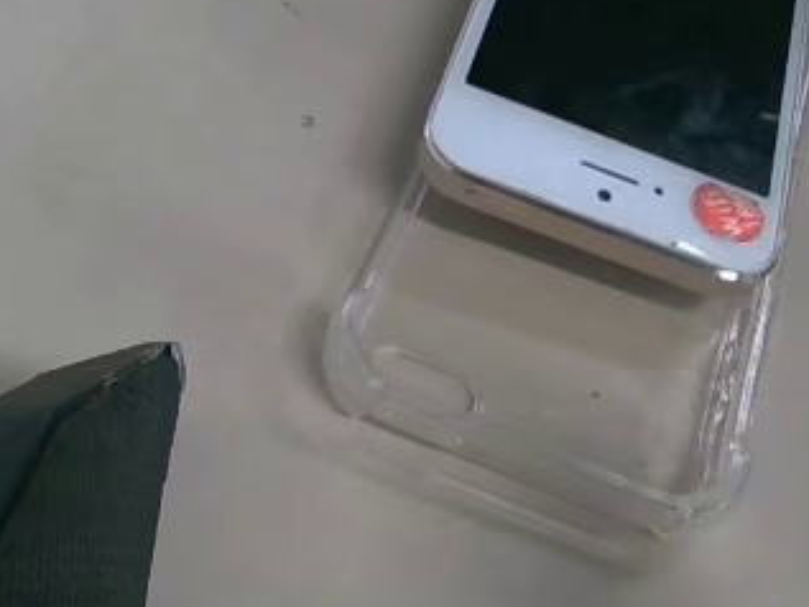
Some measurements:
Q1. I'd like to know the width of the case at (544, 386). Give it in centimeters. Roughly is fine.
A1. 6

